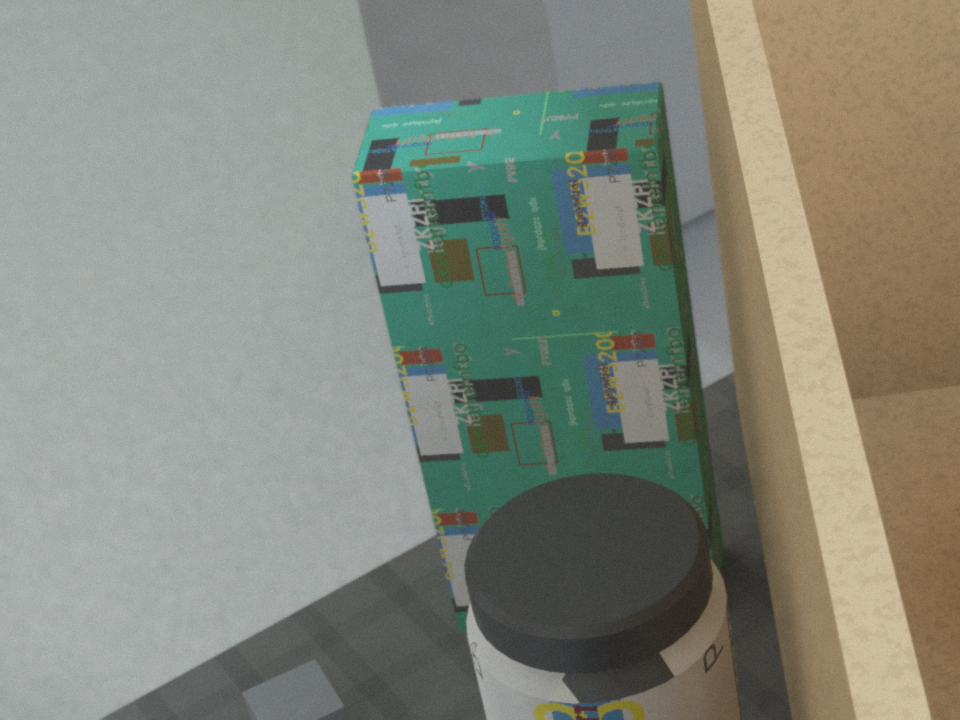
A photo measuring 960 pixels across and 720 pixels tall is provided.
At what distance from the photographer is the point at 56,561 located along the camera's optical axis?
2055mm

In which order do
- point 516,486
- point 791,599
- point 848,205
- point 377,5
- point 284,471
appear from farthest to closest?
1. point 377,5
2. point 284,471
3. point 848,205
4. point 516,486
5. point 791,599

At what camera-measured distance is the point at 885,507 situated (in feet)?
2.159

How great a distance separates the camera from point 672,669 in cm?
47.0

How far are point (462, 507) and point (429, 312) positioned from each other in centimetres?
7.2

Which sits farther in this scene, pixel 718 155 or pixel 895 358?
pixel 895 358

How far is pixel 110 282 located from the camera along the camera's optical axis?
2482 mm

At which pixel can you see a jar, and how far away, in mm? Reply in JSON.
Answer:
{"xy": [599, 606], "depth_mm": 464}

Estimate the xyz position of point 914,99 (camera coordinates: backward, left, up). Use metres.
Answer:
(-0.638, -0.137, 0.082)

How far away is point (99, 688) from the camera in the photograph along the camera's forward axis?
6.200 feet

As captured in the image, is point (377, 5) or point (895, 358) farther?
point (377, 5)

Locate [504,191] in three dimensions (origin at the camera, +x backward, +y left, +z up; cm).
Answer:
(-54.7, -0.7, 4.6)

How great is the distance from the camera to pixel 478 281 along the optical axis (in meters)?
0.566

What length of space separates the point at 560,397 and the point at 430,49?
6.148 ft

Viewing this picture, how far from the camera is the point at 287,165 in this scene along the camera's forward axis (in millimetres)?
2647

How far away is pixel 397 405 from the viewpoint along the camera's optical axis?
2174mm

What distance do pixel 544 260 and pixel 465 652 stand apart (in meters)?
0.147

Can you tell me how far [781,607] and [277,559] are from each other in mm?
1478
